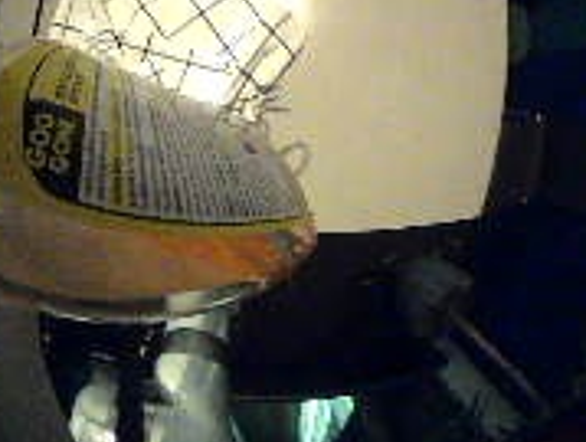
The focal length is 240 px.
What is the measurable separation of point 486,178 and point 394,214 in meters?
0.217

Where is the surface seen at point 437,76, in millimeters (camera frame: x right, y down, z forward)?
(227, -201, 297)

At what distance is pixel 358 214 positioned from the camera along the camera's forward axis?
0.380 metres

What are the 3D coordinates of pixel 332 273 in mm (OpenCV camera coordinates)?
(246, 345, 1655)

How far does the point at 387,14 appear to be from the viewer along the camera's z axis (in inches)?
9.55

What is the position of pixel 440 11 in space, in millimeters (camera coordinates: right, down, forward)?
(238, -297, 246)

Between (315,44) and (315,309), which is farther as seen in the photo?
(315,309)

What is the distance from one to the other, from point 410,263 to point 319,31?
170.6cm

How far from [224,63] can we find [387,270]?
1747 millimetres

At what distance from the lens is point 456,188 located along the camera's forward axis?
398 mm

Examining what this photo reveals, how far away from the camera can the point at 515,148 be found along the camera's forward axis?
3.250 feet

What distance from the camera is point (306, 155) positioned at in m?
0.323

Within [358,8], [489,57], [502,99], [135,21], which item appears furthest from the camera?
[502,99]

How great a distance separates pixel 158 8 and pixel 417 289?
1.802 m

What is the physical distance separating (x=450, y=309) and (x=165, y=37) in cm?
185.0

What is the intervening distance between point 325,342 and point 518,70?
2.181 metres

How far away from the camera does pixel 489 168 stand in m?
0.398

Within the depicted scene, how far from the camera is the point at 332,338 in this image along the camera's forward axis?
1972 mm

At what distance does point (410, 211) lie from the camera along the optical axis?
398 mm

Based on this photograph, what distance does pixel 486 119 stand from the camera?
347 mm

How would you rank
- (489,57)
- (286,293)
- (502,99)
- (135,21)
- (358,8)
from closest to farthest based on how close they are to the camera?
(135,21)
(358,8)
(489,57)
(502,99)
(286,293)

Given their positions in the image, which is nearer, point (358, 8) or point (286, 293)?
point (358, 8)

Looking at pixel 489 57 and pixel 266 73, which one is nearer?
pixel 266 73
